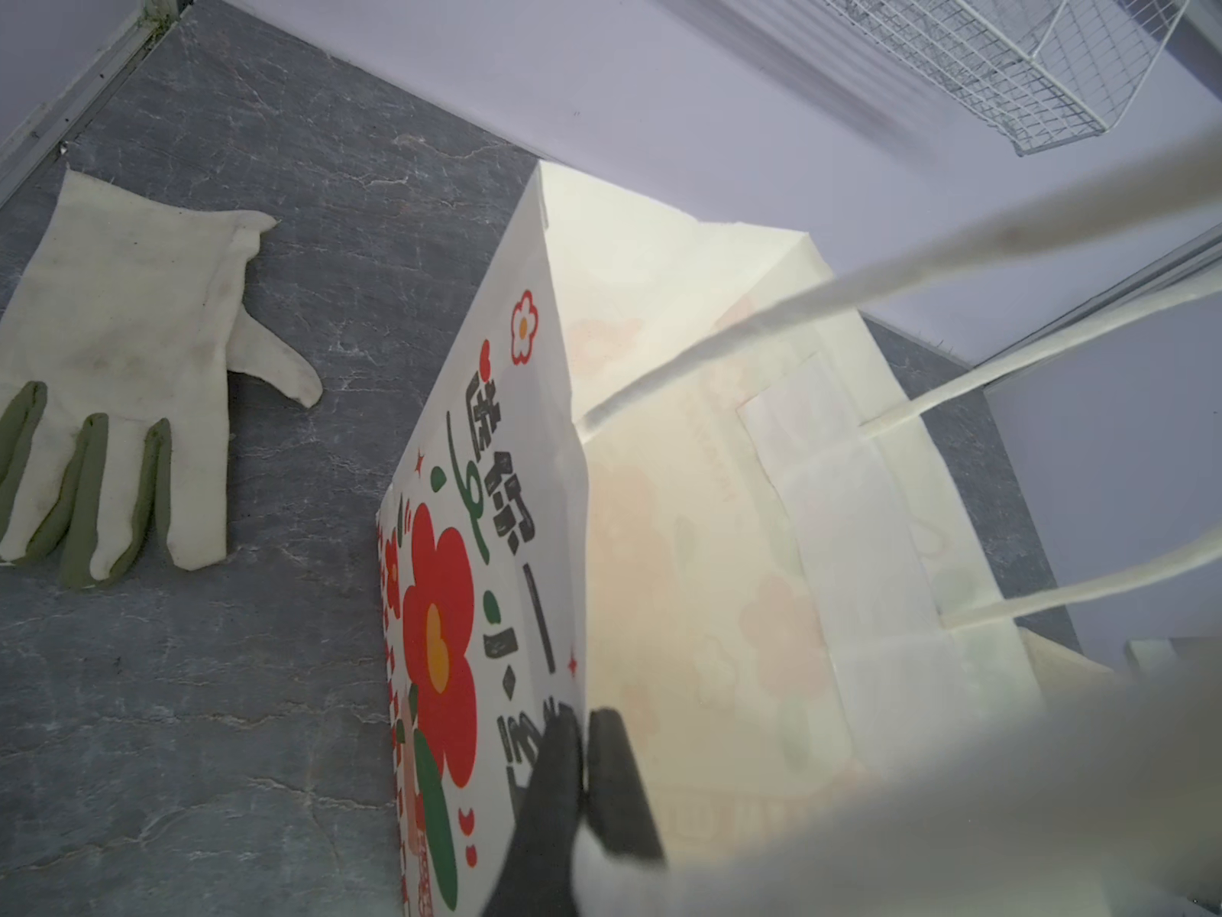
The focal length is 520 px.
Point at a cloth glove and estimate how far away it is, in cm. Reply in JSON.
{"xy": [82, 434], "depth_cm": 28.9}
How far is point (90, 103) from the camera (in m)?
0.40
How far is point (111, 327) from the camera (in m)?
0.32
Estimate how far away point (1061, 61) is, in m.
0.49
